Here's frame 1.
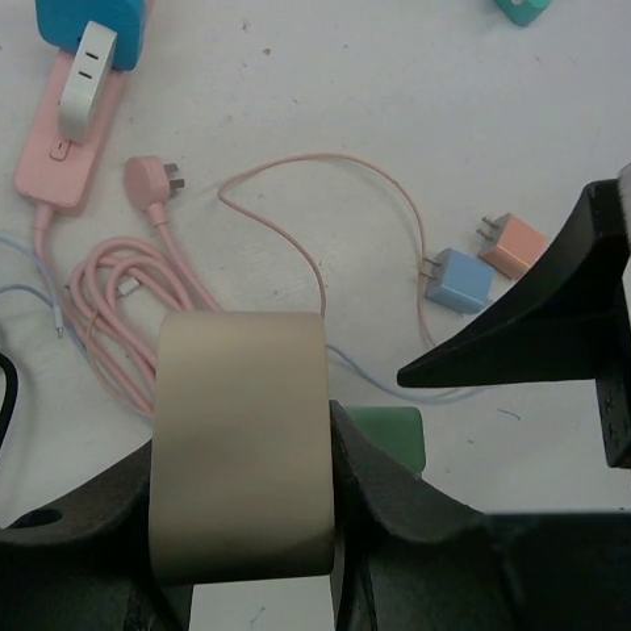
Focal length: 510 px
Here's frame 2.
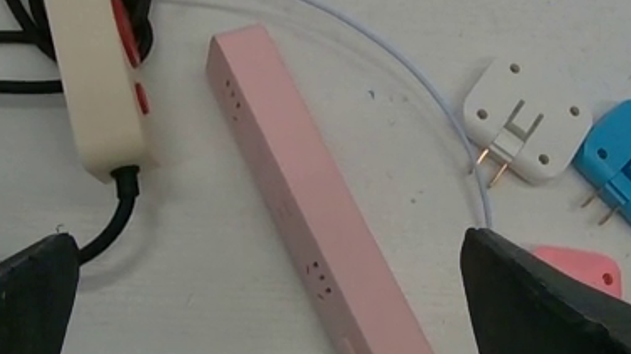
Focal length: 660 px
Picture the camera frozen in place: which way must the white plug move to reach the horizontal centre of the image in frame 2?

left

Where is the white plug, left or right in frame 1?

left

